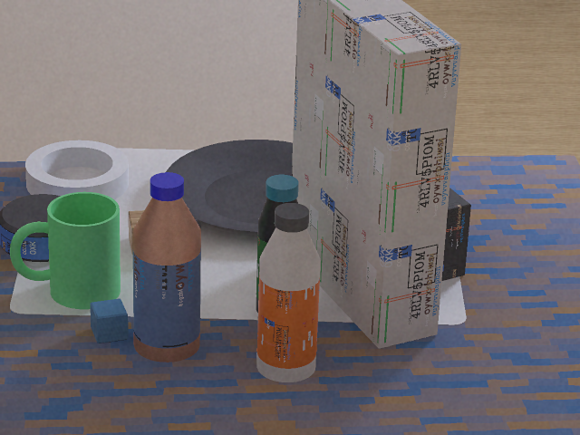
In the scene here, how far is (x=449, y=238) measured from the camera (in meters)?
1.808

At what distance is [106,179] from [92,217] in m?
0.159

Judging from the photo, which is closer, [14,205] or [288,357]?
[288,357]

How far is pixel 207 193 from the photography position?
196.5 cm

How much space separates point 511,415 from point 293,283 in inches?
8.88

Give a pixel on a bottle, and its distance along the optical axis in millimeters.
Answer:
(288, 298), 1624 millimeters

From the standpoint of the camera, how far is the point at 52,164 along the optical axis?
1.999 m

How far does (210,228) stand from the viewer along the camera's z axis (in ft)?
6.255

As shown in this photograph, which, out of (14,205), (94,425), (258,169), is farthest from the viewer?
(258,169)

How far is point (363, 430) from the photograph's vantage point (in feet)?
5.269

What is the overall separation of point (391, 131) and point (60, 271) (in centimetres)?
35.8

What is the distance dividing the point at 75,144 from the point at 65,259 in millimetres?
296

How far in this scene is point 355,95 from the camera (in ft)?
5.453

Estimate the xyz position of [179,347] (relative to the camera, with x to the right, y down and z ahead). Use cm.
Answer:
(-10.0, 11.8, 168.5)

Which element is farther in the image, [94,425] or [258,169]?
[258,169]

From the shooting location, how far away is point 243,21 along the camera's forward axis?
10.803 feet

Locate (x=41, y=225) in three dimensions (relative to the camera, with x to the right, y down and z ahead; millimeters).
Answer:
(-233, 7, 1743)

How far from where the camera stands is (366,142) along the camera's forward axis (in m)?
1.660
